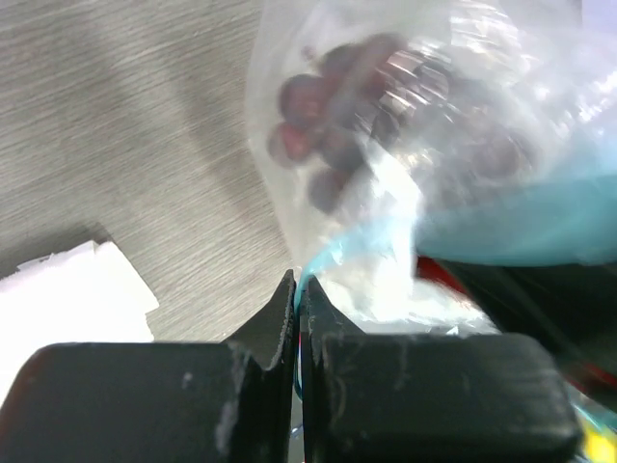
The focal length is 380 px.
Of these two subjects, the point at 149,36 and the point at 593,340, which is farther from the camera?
the point at 149,36

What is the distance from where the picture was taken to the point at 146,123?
0.842 ft

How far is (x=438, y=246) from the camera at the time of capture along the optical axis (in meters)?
0.17

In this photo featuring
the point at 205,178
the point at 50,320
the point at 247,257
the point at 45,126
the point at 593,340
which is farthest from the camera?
the point at 247,257

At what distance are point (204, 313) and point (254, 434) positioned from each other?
289 millimetres

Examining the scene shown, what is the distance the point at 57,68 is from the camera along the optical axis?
0.23m

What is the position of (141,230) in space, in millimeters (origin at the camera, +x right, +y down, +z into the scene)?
(-122, -3, 274)

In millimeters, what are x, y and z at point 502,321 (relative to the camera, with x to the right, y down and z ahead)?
(79, 36, 153)

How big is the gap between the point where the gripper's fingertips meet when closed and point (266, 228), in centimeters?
18.0

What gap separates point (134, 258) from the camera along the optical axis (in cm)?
27.7

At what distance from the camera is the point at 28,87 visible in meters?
0.22

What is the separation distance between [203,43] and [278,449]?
266mm

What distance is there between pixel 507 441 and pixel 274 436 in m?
0.04

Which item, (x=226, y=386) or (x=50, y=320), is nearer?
(x=226, y=386)

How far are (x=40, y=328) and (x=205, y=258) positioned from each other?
123mm

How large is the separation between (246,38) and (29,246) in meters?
0.20

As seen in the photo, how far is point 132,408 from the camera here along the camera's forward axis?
3.0 centimetres

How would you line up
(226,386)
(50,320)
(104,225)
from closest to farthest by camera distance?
(226,386) < (50,320) < (104,225)

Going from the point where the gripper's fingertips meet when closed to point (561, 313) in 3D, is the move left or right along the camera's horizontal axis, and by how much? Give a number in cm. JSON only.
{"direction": "right", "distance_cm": 9.4}

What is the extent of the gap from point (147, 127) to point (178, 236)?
0.08 meters

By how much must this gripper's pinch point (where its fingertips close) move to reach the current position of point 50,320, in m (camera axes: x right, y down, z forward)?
(-0.141, 0.030, 0.060)

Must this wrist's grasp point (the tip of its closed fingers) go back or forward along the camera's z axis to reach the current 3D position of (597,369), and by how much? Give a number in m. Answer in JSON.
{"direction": "back", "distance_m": 0.023}

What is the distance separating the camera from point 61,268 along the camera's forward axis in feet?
0.73

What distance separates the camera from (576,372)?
0.13 meters

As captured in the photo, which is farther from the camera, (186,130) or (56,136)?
(186,130)

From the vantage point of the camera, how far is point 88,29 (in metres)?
0.23

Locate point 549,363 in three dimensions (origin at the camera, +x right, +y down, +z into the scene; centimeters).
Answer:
(2.2, 1.2, 3.4)
